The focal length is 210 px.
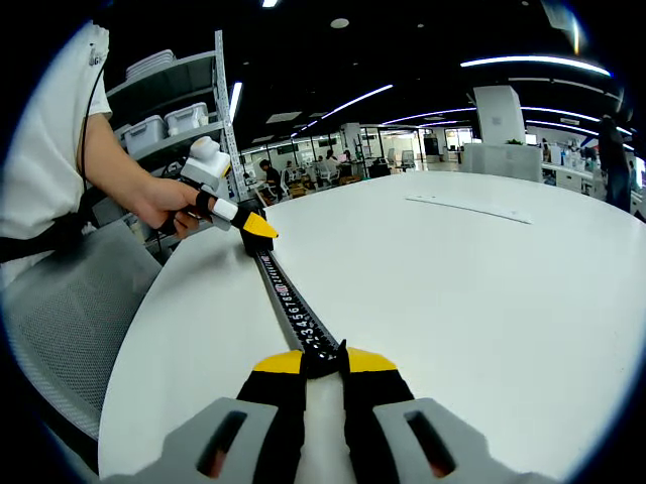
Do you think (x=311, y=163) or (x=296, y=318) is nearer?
(x=296, y=318)

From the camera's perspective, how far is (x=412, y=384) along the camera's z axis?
94mm

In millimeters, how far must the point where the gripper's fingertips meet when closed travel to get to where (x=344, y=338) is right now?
17

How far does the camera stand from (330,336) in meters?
0.123

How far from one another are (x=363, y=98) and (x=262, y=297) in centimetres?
558.1

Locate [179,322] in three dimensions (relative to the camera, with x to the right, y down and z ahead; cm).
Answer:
(-16.4, 8.1, 18.5)

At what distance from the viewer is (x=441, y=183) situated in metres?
0.614

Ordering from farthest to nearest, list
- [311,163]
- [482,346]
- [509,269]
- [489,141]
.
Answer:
1. [311,163]
2. [489,141]
3. [509,269]
4. [482,346]

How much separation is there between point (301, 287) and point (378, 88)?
5.235m

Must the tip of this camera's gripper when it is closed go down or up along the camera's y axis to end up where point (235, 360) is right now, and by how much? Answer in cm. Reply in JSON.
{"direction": "down", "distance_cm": 2.1}

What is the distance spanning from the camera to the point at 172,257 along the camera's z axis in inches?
17.16

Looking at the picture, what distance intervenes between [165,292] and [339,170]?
210.39 inches

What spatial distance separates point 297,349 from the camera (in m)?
0.137

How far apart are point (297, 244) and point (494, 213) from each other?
35.0 centimetres

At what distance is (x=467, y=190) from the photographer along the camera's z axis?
481 millimetres

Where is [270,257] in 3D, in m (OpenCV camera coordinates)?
(-0.075, 0.011, 0.274)

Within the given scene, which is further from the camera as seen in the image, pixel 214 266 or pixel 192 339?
pixel 214 266

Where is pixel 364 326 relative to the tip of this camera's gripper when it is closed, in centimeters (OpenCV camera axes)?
(2.4, -0.5, 2.2)

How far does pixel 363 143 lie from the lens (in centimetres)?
522.8

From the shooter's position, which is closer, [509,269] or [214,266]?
[509,269]

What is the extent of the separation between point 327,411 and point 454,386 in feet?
0.233

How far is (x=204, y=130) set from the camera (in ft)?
2.902

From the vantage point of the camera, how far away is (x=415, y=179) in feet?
2.422

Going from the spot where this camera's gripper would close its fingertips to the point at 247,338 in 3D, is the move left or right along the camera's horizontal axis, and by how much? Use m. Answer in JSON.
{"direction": "left", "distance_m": 0.068}

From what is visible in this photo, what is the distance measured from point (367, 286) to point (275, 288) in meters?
0.086

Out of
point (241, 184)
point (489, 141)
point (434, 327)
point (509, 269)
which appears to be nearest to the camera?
point (434, 327)

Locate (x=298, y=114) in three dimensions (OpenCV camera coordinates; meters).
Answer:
(-0.744, -3.505, 4.712)
